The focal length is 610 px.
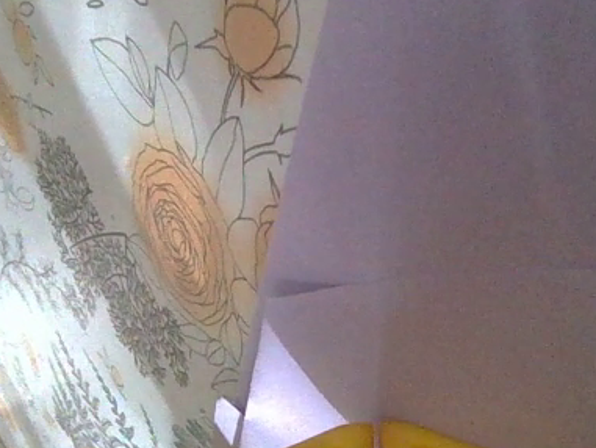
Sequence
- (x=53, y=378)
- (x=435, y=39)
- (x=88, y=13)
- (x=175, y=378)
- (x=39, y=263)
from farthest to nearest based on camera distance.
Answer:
1. (x=53, y=378)
2. (x=39, y=263)
3. (x=175, y=378)
4. (x=88, y=13)
5. (x=435, y=39)

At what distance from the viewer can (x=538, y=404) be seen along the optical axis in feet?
0.219

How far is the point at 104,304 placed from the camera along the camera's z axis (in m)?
0.187

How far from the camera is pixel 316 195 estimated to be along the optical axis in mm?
86

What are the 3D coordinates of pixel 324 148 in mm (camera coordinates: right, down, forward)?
(4, -10, 82)

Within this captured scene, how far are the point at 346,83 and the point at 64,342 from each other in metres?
0.202

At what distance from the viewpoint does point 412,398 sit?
0.274ft

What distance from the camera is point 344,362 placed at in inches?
3.62

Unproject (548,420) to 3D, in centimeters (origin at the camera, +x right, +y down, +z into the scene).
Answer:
(2.8, 2.2, 6.6)

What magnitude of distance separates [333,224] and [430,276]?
0.68 inches

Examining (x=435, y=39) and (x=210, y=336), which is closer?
(x=435, y=39)

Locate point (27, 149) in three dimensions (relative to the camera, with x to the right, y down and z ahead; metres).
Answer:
(-0.082, -0.023, 0.197)

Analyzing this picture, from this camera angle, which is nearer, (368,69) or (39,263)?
(368,69)

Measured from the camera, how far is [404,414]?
86mm

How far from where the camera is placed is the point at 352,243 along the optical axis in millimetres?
83

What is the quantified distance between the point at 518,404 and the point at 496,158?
0.097 ft

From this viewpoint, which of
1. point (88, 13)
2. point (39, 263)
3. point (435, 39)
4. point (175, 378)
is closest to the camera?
point (435, 39)

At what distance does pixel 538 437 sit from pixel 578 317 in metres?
0.018

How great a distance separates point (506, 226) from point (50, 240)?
0.590 feet

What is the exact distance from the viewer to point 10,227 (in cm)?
25.2

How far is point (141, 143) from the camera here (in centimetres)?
12.9

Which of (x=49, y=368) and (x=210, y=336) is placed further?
(x=49, y=368)

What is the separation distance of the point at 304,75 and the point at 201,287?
2.41 inches
